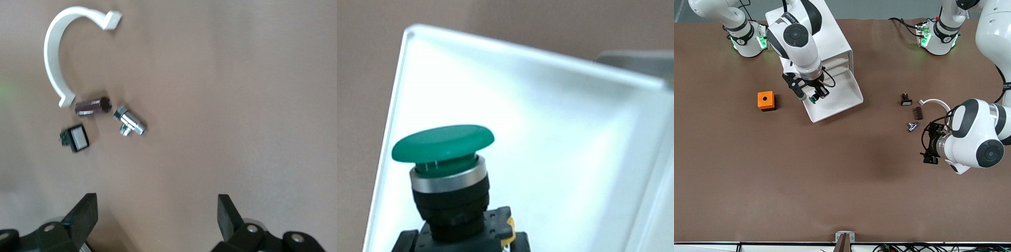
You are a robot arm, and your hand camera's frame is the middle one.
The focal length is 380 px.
Prompt: In this picture, how far from the camera is the surface at x=351, y=53, in metres? Reply in plain English.
Response: Maybe 0.326m.

Prompt: Calculate the distance from the surface at x=669, y=161 to the drawer at x=565, y=131. Measure in metres. Reply in plain English.
Response: It's about 0.074m.

Prompt: From where this photo was taken, how far away is the drawer at x=565, y=131, in metres? Reply in plain English.
Response: I'd estimate 0.288m.

Prompt: How far back from the lens is the surface at x=567, y=148, in metres? Reply in plain English.
Response: 0.291m, roughly.

Prompt: camera to the surface at x=591, y=41 distance pls
Measure in metres. Reply in plain English.
Response: Around 0.328m.

